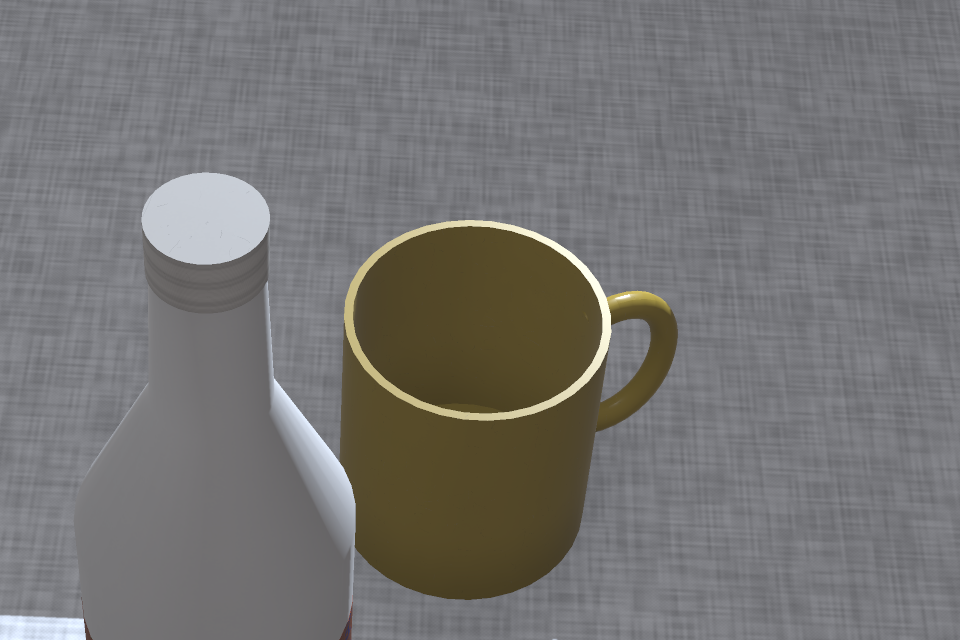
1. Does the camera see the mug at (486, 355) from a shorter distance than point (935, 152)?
Yes.
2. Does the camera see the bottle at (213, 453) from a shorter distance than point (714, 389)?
Yes.
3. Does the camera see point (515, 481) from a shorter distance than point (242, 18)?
Yes.
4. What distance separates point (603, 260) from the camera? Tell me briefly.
The depth of point (603, 260) is 97.1 centimeters.
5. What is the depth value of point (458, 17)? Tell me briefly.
The depth of point (458, 17) is 106.5 centimeters.
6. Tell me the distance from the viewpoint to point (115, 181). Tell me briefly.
Seen from the camera, point (115, 181) lies at a depth of 98.3 centimeters.
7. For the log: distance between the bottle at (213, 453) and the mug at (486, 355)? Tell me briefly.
The 3D distance between the bottle at (213, 453) and the mug at (486, 355) comes to 30.1 centimeters.
